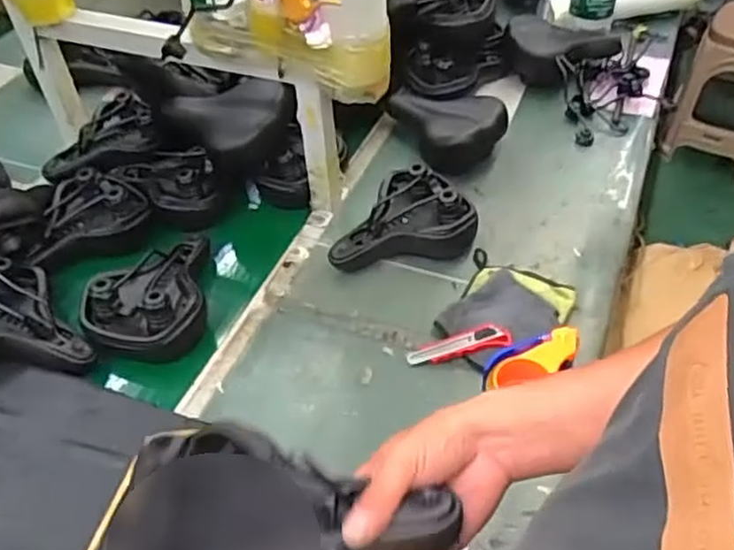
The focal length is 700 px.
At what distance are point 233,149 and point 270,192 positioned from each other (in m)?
0.097

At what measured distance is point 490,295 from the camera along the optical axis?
1023 mm

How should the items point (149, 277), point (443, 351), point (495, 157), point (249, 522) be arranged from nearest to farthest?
1. point (249, 522)
2. point (443, 351)
3. point (149, 277)
4. point (495, 157)

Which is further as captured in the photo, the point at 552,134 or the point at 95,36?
the point at 552,134

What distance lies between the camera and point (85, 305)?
3.308 feet

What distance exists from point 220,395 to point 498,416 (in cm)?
55.5

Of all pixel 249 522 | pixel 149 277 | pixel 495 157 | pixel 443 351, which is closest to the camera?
pixel 249 522

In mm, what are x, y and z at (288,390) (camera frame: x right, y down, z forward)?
(-107, 158, 963)

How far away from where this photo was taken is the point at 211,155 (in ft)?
3.970

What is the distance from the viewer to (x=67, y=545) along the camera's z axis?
842 millimetres

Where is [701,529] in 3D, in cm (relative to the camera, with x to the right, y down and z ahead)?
(11.8, 9.0, 24.4)

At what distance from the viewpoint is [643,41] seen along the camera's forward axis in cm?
149.7

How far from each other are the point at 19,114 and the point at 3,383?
2.356 feet

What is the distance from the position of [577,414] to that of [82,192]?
97.4 cm

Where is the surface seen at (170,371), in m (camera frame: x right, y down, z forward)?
(-0.285, 0.141, 1.031)

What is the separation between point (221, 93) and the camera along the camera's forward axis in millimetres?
1248

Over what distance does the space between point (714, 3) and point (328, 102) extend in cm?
210.1

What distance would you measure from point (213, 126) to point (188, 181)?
0.104m

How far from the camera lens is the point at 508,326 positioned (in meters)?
0.994

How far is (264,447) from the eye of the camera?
0.539m

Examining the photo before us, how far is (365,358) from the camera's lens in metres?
0.998

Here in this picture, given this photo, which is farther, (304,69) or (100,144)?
(100,144)

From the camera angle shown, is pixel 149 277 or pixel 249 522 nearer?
pixel 249 522
